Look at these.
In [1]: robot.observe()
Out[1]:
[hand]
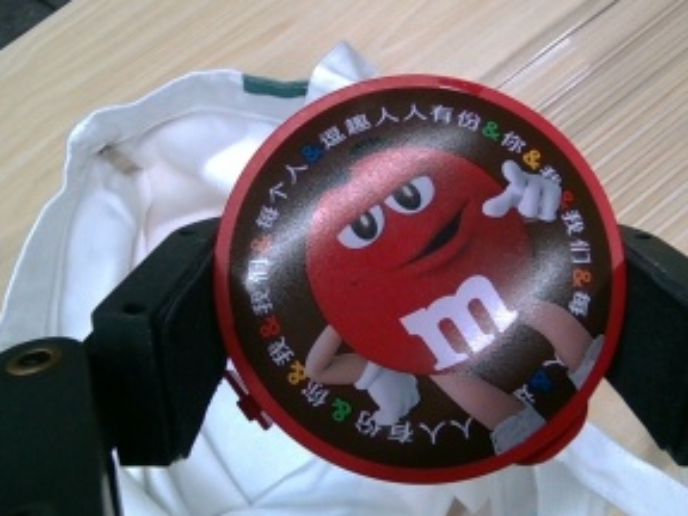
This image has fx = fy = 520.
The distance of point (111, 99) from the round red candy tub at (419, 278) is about 33.2 cm.
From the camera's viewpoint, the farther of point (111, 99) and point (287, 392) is point (111, 99).
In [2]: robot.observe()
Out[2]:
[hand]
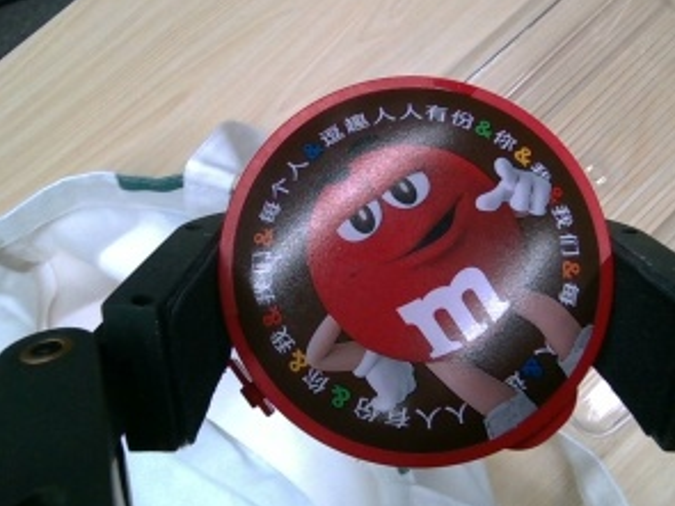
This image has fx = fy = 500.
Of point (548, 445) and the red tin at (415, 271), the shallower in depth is the red tin at (415, 271).
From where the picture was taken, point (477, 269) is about 8.3 cm away.
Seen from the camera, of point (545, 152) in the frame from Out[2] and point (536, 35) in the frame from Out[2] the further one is point (536, 35) in the frame from Out[2].
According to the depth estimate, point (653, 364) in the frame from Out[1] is 8.0 cm from the camera.
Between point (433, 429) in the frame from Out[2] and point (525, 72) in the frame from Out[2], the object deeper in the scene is point (525, 72) in the frame from Out[2].
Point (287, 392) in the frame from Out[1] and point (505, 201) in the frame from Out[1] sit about 4.7 cm from each other.
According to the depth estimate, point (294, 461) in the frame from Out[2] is 27.2 cm from the camera.
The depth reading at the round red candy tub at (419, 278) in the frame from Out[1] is 8.4 cm.
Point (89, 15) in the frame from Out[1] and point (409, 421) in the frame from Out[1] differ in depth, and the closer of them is point (409, 421) in the frame from Out[1].
